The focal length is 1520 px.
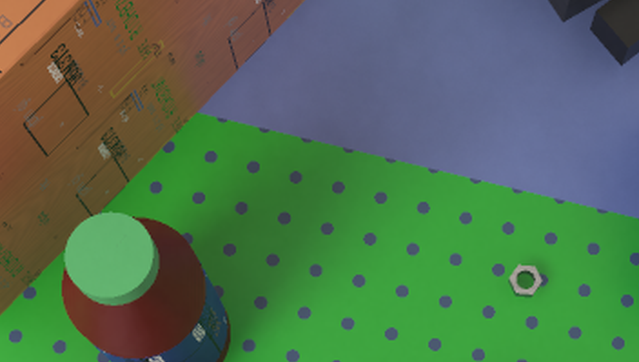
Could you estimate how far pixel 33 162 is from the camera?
23.47 inches

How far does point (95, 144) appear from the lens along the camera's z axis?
633 mm

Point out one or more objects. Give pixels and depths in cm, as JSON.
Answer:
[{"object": "bottle", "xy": [144, 301], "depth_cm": 54.8}, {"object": "cube", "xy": [627, 24], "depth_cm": 68.3}]

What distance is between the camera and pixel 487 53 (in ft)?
2.319

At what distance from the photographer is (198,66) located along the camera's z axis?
2.184 feet

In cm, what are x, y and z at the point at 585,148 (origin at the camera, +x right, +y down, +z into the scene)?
(12.2, -1.5, 69.2)

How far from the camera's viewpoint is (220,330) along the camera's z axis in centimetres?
63.9

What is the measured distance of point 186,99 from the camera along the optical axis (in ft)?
2.234

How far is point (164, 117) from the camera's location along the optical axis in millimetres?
675

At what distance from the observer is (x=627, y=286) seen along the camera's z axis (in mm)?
672
